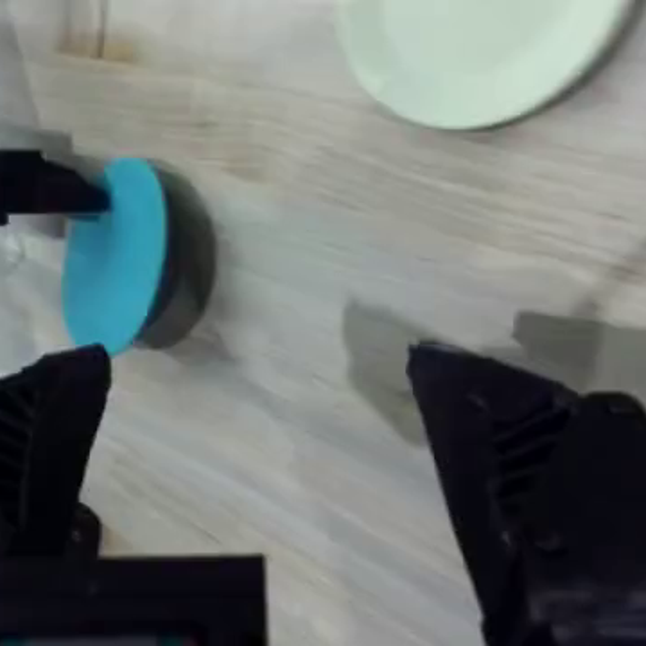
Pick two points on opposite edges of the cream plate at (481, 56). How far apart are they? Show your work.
Real size ≈ 9.7 cm
Opposite edges: (349, 65), (596, 65)
Size in the image = 596 - 349 = 247 px
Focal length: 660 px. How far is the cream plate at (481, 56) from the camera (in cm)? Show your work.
Distance from the camera = focal length · real size / size in the image = 660 · 9.7 / 247 = 25.9 cm
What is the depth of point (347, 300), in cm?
30.7
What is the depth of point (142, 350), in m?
0.394
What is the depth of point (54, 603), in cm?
10.1
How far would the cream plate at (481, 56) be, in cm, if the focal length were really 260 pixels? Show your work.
Distance from the camera = focal length · real size / size in the image = 260 · 9.7 / 247 = 10.2 cm
